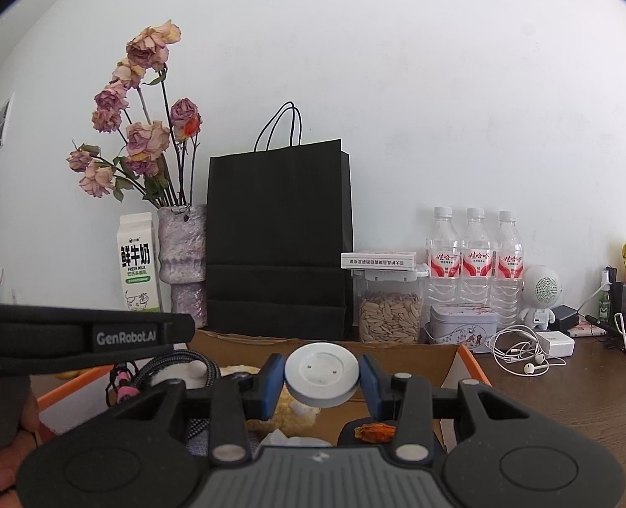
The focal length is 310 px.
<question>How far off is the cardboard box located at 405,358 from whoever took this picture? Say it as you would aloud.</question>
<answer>Twenty-nine centimetres.</answer>
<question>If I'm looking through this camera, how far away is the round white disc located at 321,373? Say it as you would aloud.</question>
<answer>Thirteen centimetres.</answer>
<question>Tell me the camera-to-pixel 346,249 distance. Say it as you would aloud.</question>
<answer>Forty-nine centimetres.</answer>
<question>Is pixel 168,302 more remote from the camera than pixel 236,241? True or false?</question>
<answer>True.</answer>
